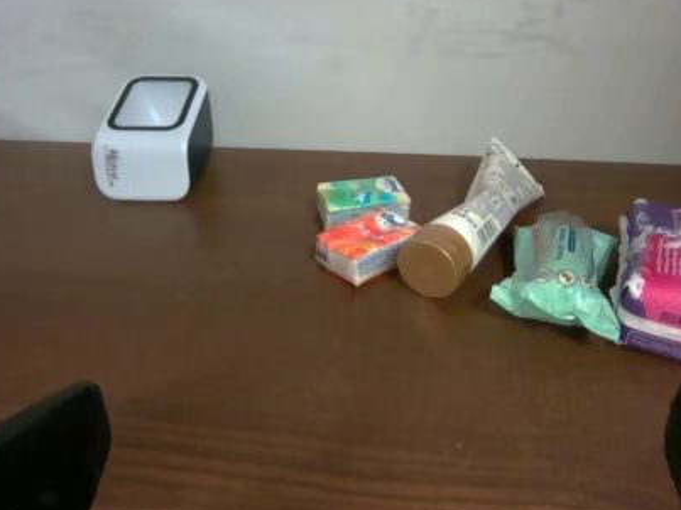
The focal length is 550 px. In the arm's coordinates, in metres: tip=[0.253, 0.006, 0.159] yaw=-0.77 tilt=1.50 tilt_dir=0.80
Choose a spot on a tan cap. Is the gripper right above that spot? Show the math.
Tan cap: at (435, 255)
Where the gripper would land: below the image
Offset right in the image: about 0.038 m
Offset up in the image: about 0.258 m
Image right, in the arm's axes = (cos(yaw), sin(yaw)) = (cos(-0.77), sin(-0.77)) = (0.718, -0.696)
Image up, in the arm's axes = (-sin(yaw), cos(yaw)) = (0.696, 0.718)
Move = offset right * image right + offset up * image up = 0.038 * (0.718, -0.696) + 0.258 * (0.696, 0.718) = (0.207, 0.159) m
Goal = tip + move = (0.253, 0.006) + (0.207, 0.159) = (0.460, 0.165) m
Distance to move = sqrt(0.207^2 + 0.159^2) = 0.261 m
Lined up (within 0.02 m)? 0.261 >= 0.02, so no
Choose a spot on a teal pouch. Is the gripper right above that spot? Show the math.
Teal pouch: at (550, 292)
Where the gripper would land: below the image
Offset right in the image: about 0.107 m
Offset up in the image: about 0.215 m
Image right, in the arm's axes = (cos(yaw), sin(yaw)) = (cos(-0.77), sin(-0.77)) = (0.718, -0.696)
Image up, in the arm's axes = (-sin(yaw), cos(yaw)) = (0.696, 0.718)
Move = offset right * image right + offset up * image up = 0.107 * (0.718, -0.696) + 0.215 * (0.696, 0.718) = (0.226, 0.080) m
Goal = tip + move = (0.253, 0.006) + (0.226, 0.080) = (0.479, 0.086) m
Distance to move = sqrt(0.226^2 + 0.080^2) = 0.240 m
Lined up (within 0.02 m)? 0.240 >= 0.02, so no
